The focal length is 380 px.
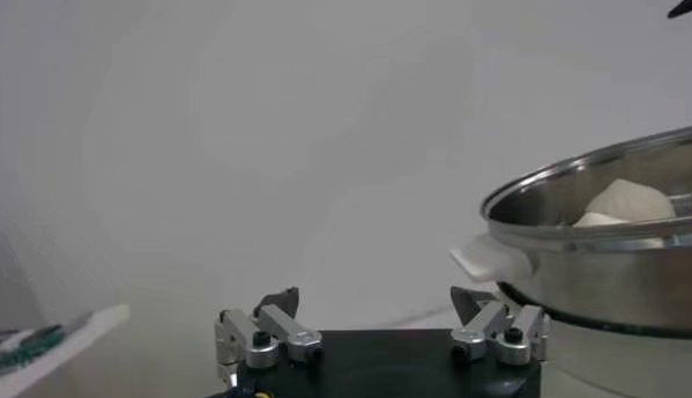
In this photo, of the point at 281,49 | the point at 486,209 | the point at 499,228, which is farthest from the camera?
the point at 281,49

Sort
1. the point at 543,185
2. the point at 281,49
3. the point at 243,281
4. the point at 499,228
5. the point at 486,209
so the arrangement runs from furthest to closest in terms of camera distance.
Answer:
the point at 243,281, the point at 281,49, the point at 543,185, the point at 486,209, the point at 499,228

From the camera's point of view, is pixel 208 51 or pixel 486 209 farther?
pixel 208 51

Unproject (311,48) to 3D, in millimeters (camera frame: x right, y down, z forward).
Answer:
(-55, -242, 615)

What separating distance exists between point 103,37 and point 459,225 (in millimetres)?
659

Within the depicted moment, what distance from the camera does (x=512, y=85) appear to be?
2.011ft

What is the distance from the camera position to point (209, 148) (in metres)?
0.636

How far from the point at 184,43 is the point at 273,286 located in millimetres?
425

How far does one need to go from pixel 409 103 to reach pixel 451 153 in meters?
0.107

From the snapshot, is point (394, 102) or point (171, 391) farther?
point (171, 391)

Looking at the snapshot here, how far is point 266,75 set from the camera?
621mm

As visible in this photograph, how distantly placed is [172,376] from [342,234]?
0.402 metres

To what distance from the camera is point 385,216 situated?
64.4cm

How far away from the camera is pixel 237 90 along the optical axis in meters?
0.625

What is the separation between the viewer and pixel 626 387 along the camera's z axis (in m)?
0.249

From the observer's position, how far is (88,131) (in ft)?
2.093

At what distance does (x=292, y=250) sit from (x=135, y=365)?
0.355 m

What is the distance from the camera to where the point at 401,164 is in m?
0.633

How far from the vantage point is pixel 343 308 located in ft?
2.175

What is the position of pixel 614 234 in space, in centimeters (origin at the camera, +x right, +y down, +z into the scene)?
(16.0, 2.1, 22.0)

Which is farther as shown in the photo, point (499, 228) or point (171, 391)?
point (171, 391)

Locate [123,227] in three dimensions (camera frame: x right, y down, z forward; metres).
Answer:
(-0.381, 0.048, 0.654)

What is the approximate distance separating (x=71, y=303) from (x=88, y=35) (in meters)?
0.455
